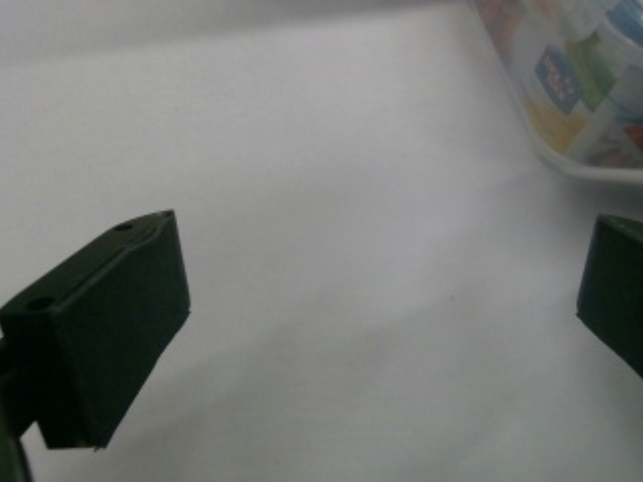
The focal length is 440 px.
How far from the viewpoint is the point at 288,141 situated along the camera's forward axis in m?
0.171

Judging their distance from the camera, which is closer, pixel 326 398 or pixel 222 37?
pixel 326 398

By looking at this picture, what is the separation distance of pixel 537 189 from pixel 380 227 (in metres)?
0.071

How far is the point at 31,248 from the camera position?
13.5cm

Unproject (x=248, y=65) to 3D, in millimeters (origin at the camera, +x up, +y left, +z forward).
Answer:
(77, 32, 195)

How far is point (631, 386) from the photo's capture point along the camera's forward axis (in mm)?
128

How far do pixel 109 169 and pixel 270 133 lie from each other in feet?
0.191

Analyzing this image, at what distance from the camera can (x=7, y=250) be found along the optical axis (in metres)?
0.134

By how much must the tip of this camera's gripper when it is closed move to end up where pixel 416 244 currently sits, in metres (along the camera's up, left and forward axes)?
(-0.006, -0.021, 0.043)

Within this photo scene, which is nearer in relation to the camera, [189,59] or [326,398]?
[326,398]

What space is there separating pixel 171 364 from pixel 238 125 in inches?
3.71

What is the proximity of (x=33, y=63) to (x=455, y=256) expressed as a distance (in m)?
0.184

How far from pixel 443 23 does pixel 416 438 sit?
213mm

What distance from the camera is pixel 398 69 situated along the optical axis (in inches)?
8.06

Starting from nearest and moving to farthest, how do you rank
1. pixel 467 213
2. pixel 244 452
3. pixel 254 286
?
pixel 244 452
pixel 254 286
pixel 467 213

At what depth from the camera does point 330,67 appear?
0.656 ft

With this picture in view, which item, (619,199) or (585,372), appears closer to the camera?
(585,372)

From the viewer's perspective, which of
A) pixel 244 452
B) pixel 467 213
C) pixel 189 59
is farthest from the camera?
pixel 189 59

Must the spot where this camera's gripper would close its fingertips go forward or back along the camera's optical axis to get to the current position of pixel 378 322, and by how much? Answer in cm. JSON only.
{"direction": "forward", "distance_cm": 2.5}

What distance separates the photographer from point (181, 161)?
0.523 ft

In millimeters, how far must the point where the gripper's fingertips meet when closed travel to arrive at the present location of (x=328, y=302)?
37

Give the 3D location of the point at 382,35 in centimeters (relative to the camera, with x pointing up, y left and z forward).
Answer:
(10.5, -3.1, 21.9)

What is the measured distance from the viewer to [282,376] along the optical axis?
0.120 metres

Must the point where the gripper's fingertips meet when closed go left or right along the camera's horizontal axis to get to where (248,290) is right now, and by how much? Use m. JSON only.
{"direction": "left", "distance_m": 0.035}

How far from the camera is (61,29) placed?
0.653ft

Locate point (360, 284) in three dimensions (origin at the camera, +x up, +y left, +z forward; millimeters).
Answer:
(-14, -13, 139)

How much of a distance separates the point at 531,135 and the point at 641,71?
0.059 meters
